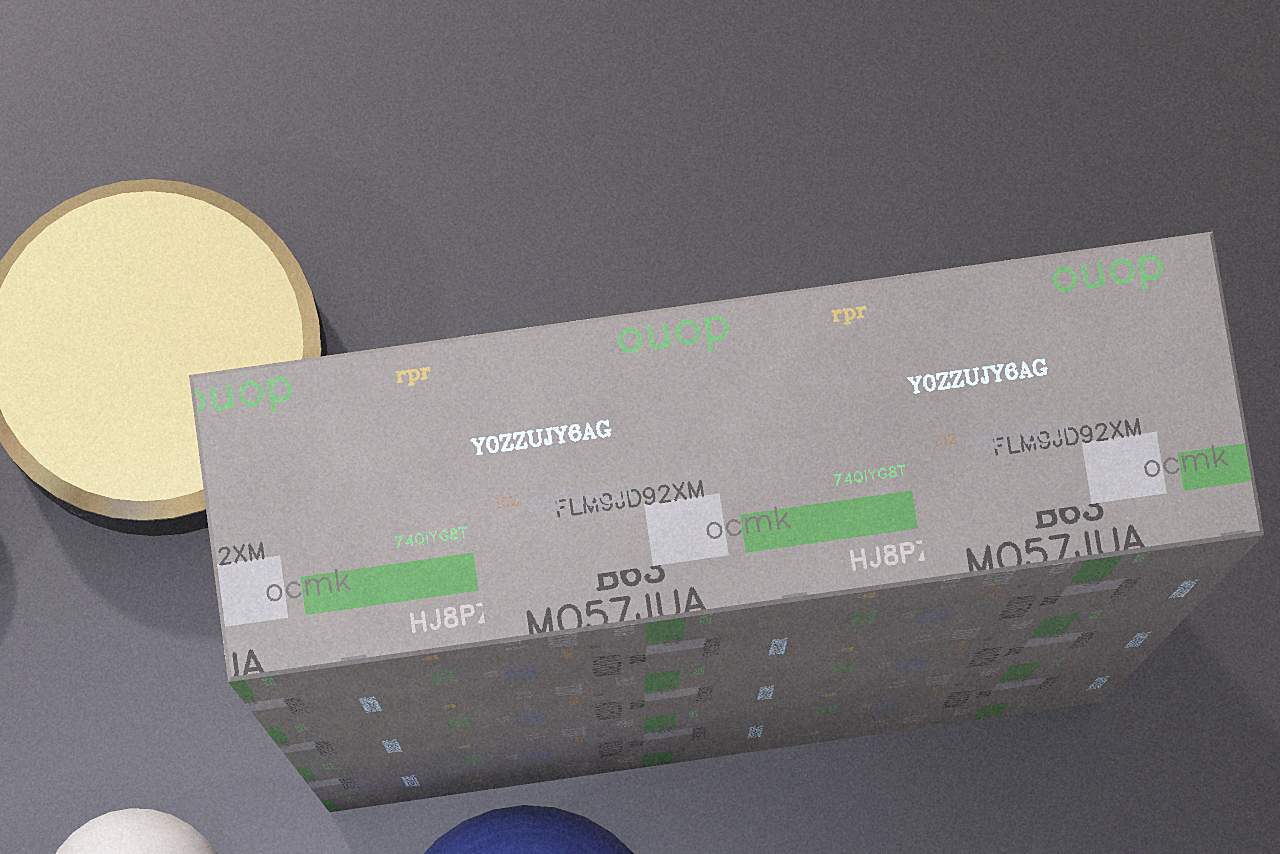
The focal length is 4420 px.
Along the camera's viewing axis, the box at (725, 520) is 82.2 cm out.
From where the picture was taken, the point at (790, 729) is about 105.4 cm away.
In this image, the depth of the can at (135, 342) is roughly 107.9 cm.
The point at (323, 650) has a depth from the camera of 81.8 cm.
